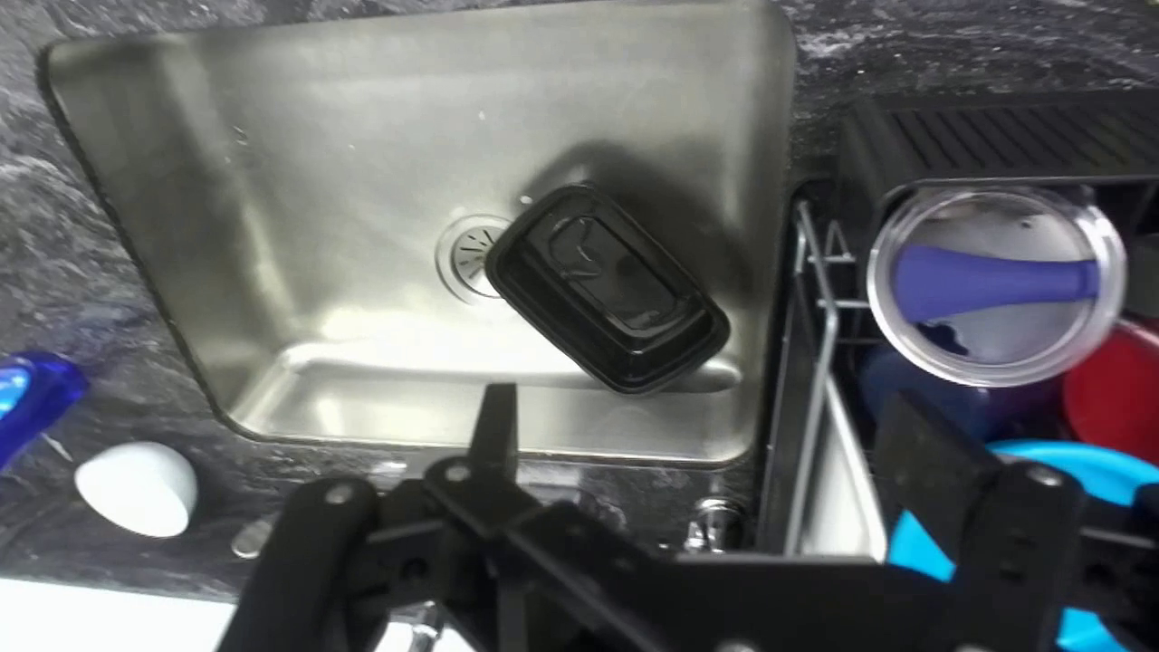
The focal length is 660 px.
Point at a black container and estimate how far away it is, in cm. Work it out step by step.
Location: (581, 270)
Endpoints: (522, 215), (686, 372)
Apparent size = sqrt((686 - 522)^2 + (372 - 215)^2) = 227 px
True size: about 22.2 cm
Distance = focal length * true size / apparent size = 660 * 22.2 / 227 = 64.5 cm
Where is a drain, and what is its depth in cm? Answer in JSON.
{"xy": [468, 238], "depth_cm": 67.4}
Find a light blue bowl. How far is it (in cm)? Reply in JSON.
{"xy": [1108, 472], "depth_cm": 25.9}
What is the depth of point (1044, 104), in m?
0.318
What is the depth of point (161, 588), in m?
0.897
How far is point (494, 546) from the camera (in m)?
0.095
